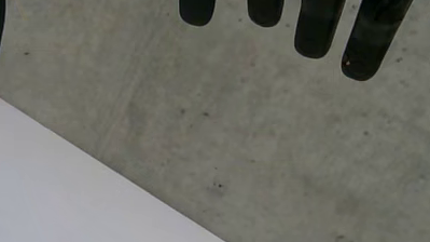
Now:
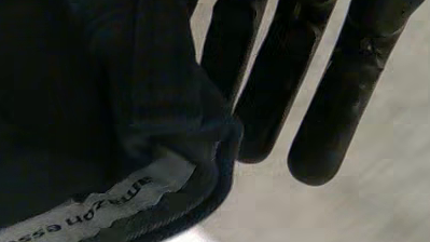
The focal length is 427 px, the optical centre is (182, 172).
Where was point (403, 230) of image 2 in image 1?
[344, 213]
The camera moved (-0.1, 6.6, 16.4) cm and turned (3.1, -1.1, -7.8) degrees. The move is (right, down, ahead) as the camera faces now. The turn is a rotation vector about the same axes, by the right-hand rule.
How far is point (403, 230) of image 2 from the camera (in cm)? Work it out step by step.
Same point in image 1: (344, 213)
Lens distortion: small
Corrected for the turn = (344, 213) rotated by (-3.1, 1.1, 7.8) degrees = (346, 259)
Disparity in x = 346 - 403 = -57 px
Pixels from centre = 346 - 182 = 164 px
Depth = (focal length * move right - pixels from centre * move ahead) / disparity = (427 * (-0.1) - 164 * 16.4) / (-57) = (-42.7 - 2689.6) / (-57) = -2732.3 / (-57) = 47.9 cm
